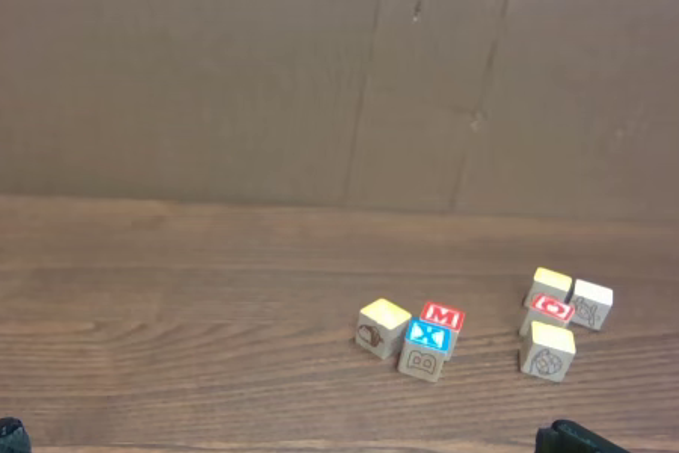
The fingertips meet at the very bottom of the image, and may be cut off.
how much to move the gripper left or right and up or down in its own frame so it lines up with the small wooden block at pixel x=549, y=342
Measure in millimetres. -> 204 millimetres right and 135 millimetres down
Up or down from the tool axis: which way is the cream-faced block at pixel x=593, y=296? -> Down
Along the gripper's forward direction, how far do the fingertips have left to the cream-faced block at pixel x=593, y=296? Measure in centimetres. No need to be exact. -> 31 centimetres
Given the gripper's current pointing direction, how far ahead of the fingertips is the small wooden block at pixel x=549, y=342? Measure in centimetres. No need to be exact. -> 24 centimetres
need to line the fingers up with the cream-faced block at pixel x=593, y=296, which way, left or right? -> Right
